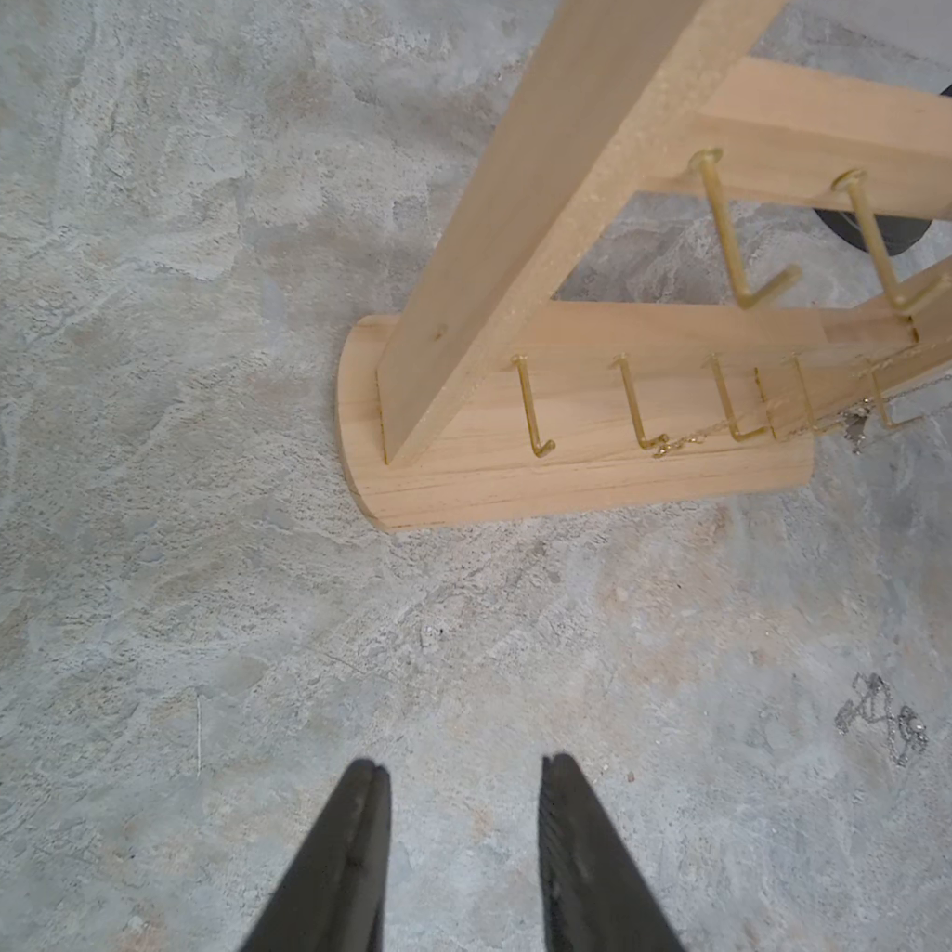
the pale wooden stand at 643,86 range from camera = 9.5 centimeters.
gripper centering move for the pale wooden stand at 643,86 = Right 2.7 centimeters / up 8.8 centimeters.
